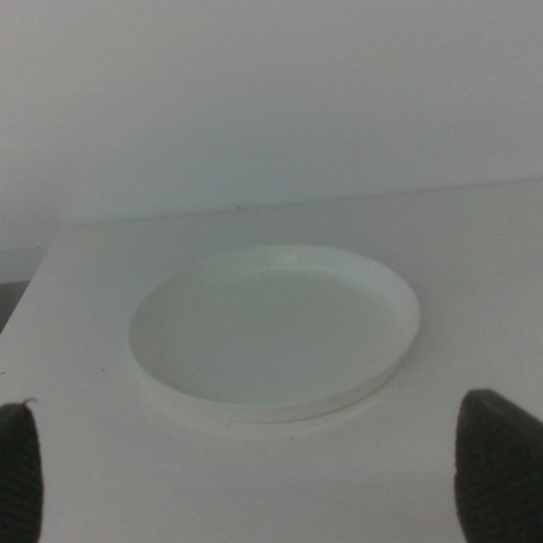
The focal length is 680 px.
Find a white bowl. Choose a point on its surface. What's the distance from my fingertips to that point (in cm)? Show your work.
Where the fingertips would meet: at (248, 450), depth ≈ 11.9 cm
White bowl: at (272, 334), depth ≈ 44.5 cm
Ahead = object depth - fingertip depth = 44.5 - 11.9 = 32.6 cm
Right of the fingertips ≈ 2.6 cm
Down from the fingertips ≈ 0.9 cm
Total distance = sqrt(ahead^2 + right^2 + down^2) = sqrt(32.6^2 + 2.6^2 + 0.9^2) = 32.7 cm
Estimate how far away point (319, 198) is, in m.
0.623
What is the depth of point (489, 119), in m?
0.583
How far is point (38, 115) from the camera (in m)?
0.589
